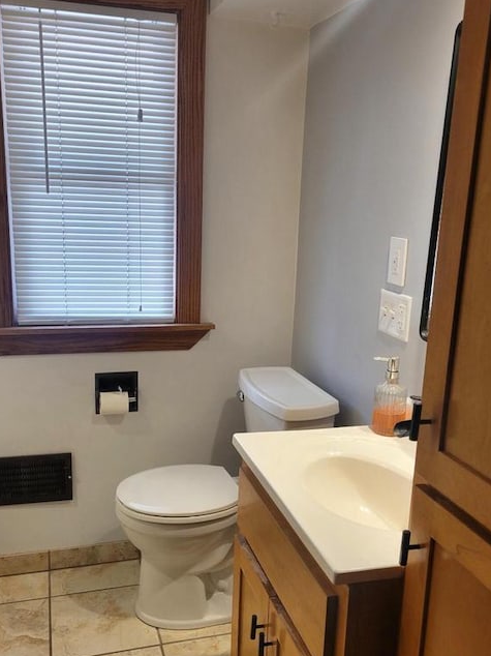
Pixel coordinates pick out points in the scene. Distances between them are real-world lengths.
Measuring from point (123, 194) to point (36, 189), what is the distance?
0.99ft

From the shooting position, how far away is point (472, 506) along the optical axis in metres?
0.89

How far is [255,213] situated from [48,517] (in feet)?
4.69

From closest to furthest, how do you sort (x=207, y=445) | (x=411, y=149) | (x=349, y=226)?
(x=411, y=149), (x=349, y=226), (x=207, y=445)

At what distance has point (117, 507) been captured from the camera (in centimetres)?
216

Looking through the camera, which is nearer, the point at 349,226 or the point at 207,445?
the point at 349,226

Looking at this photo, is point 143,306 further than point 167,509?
Yes

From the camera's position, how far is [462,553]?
0.90m

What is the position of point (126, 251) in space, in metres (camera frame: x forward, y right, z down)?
(2.45, -0.44, -0.28)

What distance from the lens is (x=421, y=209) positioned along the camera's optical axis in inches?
68.7

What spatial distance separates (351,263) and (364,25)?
0.70 meters

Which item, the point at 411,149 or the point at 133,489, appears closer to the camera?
the point at 411,149

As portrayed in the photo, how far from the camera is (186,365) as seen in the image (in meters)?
2.57

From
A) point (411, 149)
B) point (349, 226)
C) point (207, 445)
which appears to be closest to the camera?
point (411, 149)

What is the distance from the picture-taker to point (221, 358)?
2611 millimetres

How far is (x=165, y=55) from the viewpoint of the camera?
2368 millimetres

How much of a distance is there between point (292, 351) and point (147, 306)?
2.01ft

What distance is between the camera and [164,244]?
2.49 m

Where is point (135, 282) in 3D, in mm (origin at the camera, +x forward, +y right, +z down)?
(2484, -413, -168)

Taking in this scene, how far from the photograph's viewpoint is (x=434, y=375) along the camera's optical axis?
981 millimetres

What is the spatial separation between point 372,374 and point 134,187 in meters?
1.10

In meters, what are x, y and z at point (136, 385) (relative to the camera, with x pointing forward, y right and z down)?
(2.52, -0.42, 0.22)

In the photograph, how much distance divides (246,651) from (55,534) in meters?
1.21
